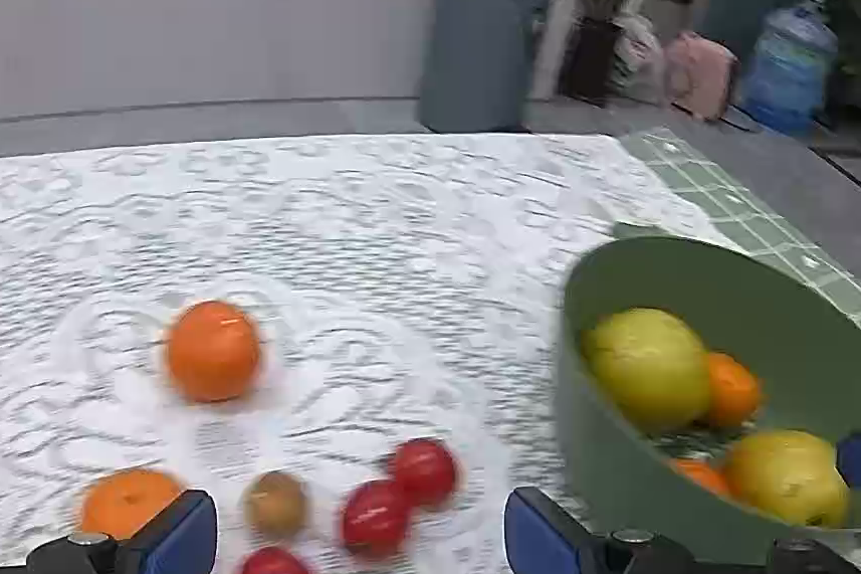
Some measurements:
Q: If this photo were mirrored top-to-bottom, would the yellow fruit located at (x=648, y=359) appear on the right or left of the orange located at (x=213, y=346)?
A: right
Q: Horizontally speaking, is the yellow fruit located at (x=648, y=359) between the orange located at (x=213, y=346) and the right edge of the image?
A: yes
